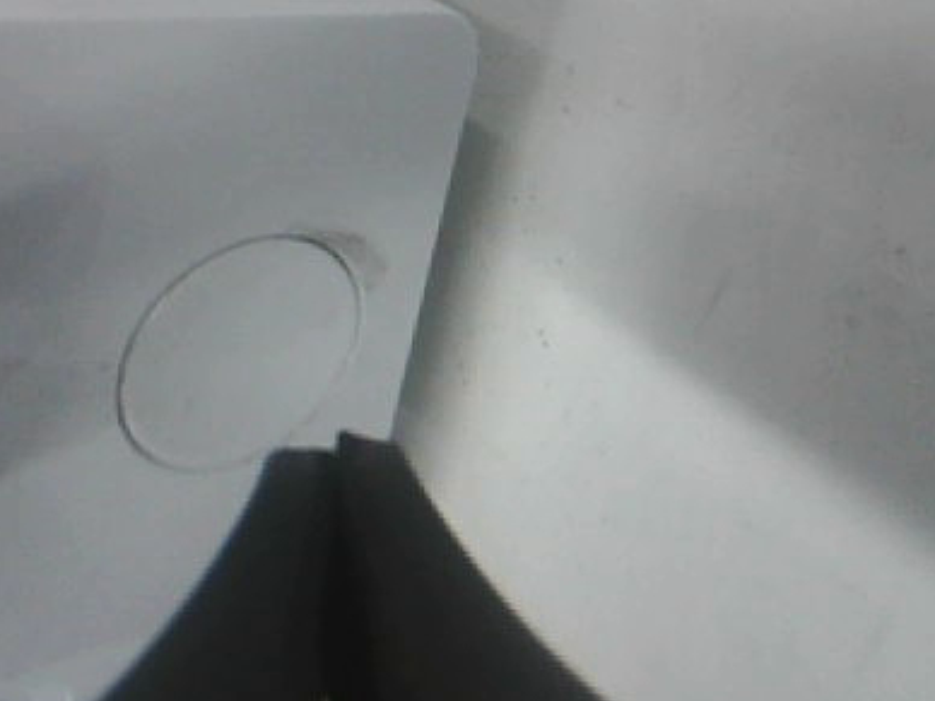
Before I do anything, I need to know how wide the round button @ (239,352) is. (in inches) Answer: Around 1.4 inches, I'd say.
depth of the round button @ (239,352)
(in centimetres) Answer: Its depth is about 15.4 centimetres.
